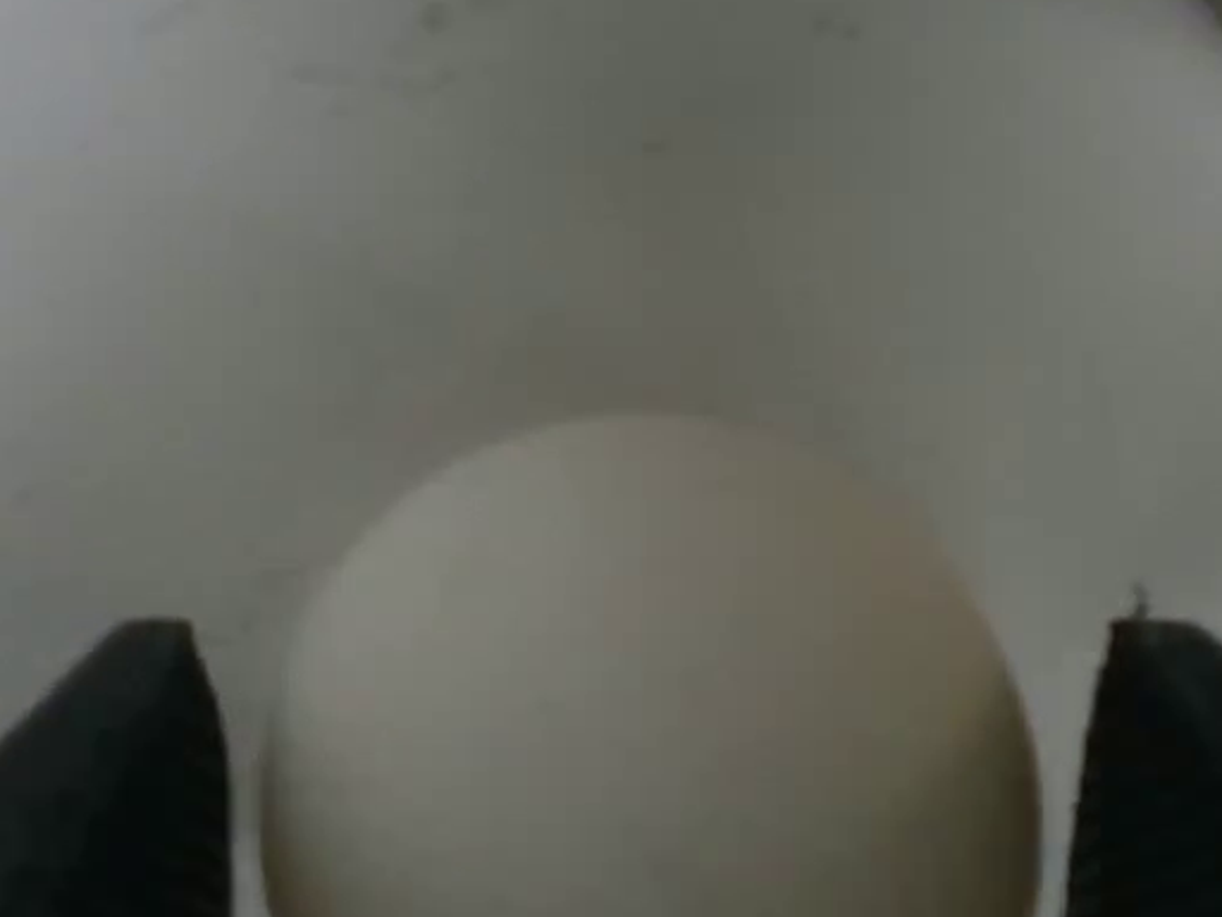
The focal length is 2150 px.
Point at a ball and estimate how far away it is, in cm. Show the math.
Pixel: (652, 765)
Opposite edges: (270, 745), (1029, 745)
Span in the image = 1029 - 270 = 759 px
Real span: about 4.1 cm
Distance = focal length * real span / span in the image = 2150 * 4.1 / 759 = 11.6 cm
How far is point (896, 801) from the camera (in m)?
0.112
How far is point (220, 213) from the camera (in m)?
0.138
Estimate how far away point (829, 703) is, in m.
0.113
